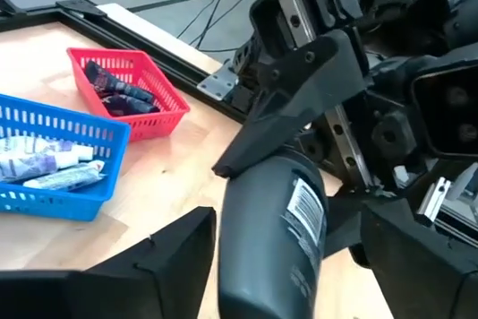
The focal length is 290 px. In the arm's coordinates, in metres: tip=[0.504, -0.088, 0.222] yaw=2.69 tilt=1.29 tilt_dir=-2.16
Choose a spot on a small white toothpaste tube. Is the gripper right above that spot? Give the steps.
Small white toothpaste tube: pixel (23, 144)
Where the gripper would land: (286, 211)
Error right in the image ~ -0.197 m
Error up in the image ~ 0.175 m
Image right, in the arm's axes = (cos(yaw), sin(yaw)) = (cos(2.69), sin(2.69)) = (-0.900, 0.436)
Image up, in the arm's axes = (-sin(yaw), cos(yaw)) = (-0.436, -0.900)
Move = error right * image right + error up * image up = -0.197 * (-0.900, 0.436) + 0.175 * (-0.436, -0.900) = (0.101, -0.243) m
Target = tip + move = (0.504, -0.088) + (0.101, -0.243) = (0.605, -0.331) m
Distance to move = sqrt(0.101**2 + (-0.243)**2) = 0.263 m
Lined up (within 0.02 m)? 0.263 >= 0.02, so no
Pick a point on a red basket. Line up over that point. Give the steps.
Red basket: pixel (129, 64)
Where the gripper would land: (286, 211)
Error right in the image ~ -0.163 m
Error up in the image ~ 0.371 m
Image right, in the arm's axes = (cos(yaw), sin(yaw)) = (cos(2.69), sin(2.69)) = (-0.900, 0.436)
Image up, in the arm's axes = (-sin(yaw), cos(yaw)) = (-0.436, -0.900)
Move = error right * image right + error up * image up = -0.163 * (-0.900, 0.436) + 0.371 * (-0.436, -0.900) = (-0.015, -0.405) m
Target = tip + move = (0.504, -0.088) + (-0.015, -0.405) = (0.489, -0.493) m
Distance to move = sqrt((-0.015)**2 + (-0.405)**2) = 0.405 m
Lined up before moving (within 0.02 m)? 0.405 >= 0.02, so no
